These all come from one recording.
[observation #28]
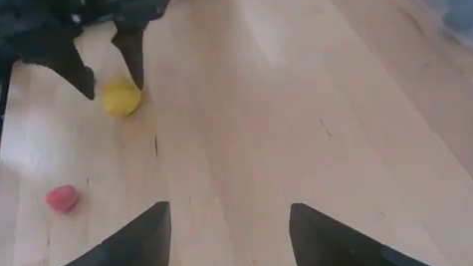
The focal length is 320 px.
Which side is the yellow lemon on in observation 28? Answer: left
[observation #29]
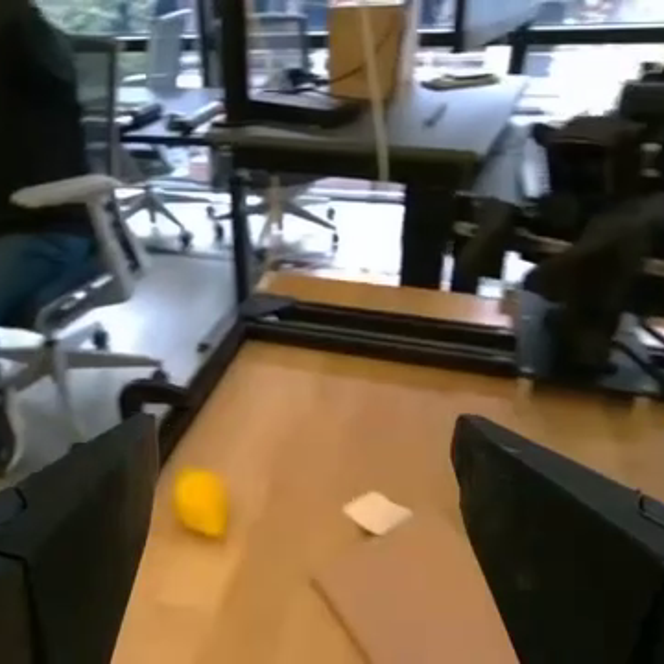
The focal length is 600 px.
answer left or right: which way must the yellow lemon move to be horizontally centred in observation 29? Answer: right
